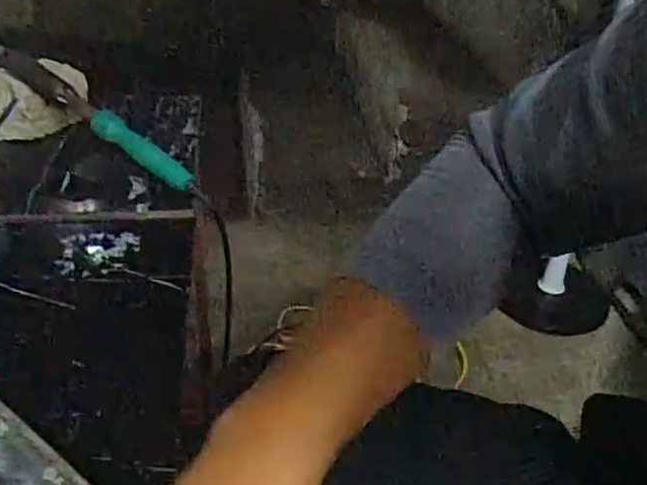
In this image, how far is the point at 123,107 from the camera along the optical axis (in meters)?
0.84

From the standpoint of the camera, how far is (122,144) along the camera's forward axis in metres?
0.68

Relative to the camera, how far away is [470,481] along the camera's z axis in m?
0.42

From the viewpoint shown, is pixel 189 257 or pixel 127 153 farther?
pixel 127 153

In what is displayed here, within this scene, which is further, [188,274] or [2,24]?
[2,24]

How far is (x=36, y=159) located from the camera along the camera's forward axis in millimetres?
759

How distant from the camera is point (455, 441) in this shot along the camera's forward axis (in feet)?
1.40

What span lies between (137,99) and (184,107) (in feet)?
0.19

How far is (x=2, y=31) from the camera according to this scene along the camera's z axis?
747mm

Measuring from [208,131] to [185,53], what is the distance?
13.3 cm

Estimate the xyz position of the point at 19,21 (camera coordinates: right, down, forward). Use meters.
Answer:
(-0.336, -0.245, 0.719)

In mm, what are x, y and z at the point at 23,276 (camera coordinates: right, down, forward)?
(-252, 28, 554)

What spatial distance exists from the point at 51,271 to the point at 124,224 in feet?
0.27

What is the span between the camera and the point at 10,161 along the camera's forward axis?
759 millimetres

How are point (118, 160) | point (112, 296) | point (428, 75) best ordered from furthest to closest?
point (118, 160)
point (112, 296)
point (428, 75)

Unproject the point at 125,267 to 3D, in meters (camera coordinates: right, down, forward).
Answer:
(-0.171, 0.021, 0.570)

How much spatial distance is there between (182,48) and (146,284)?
31.9 cm

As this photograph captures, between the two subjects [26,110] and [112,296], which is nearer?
[112,296]

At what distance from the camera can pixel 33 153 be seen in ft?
2.50

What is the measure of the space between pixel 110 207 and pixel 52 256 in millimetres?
80

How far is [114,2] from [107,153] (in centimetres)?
15.9

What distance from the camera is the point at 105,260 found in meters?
0.58

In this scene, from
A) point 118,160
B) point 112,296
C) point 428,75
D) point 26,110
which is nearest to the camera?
point 428,75
